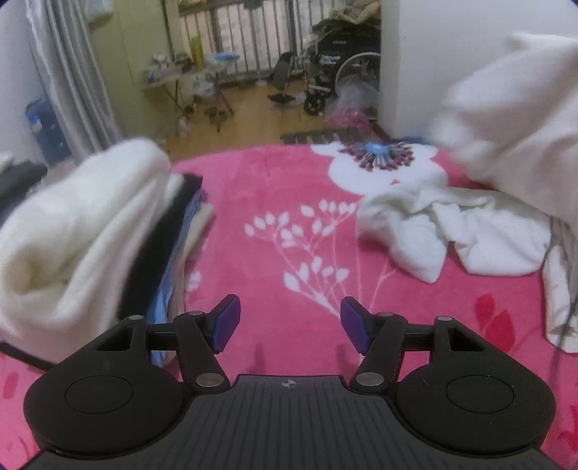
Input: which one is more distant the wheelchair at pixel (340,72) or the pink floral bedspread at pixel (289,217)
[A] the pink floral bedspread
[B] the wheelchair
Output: [B] the wheelchair
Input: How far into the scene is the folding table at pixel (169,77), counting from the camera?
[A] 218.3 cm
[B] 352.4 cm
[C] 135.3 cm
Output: [C] 135.3 cm
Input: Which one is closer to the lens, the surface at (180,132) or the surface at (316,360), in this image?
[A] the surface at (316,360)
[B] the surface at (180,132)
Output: [A] the surface at (316,360)
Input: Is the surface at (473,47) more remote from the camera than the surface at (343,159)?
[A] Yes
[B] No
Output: [A] Yes
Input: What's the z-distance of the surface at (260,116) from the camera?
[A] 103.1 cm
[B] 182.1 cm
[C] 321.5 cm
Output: [B] 182.1 cm
